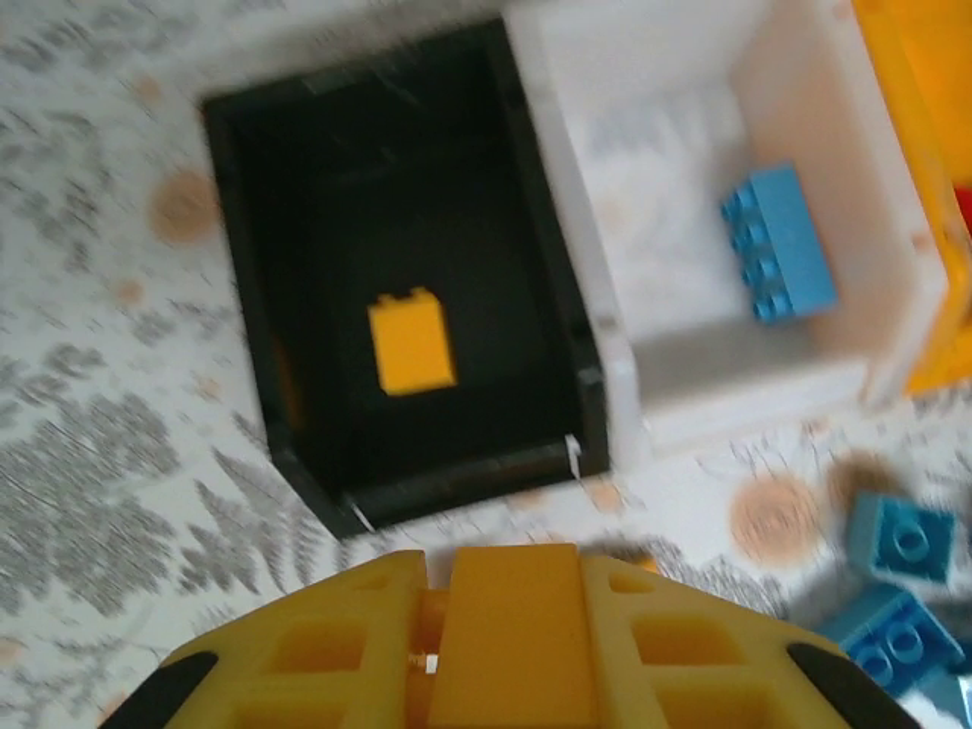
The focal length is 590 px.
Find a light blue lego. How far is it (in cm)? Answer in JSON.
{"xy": [778, 243], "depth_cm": 25.1}
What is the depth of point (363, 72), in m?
0.219
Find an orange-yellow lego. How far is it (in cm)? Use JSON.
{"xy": [509, 655], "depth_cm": 7.2}
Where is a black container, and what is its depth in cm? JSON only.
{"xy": [441, 479], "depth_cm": 23.4}
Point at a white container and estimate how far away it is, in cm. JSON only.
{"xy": [760, 388], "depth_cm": 23.3}
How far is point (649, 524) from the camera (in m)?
0.274
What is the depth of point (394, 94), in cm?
23.4
